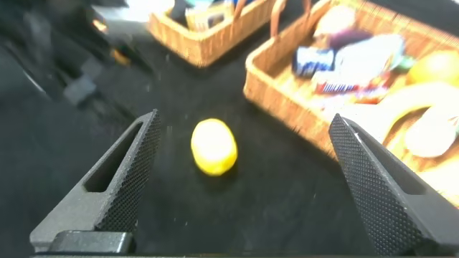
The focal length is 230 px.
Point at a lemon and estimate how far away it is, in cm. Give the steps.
Location: (214, 147)
Edge pixels: (204, 120), (222, 174)
Apparent size = √((222 − 204)² + (174 − 120)²) = 57 px
Real size ≈ 8.2 cm
Distance from the camera = focal length × real size ÷ apparent size = 230 × 8.2 ÷ 57 = 33.1 cm
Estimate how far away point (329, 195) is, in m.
0.333
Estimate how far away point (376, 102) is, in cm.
38.7
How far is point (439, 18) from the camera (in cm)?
55.9
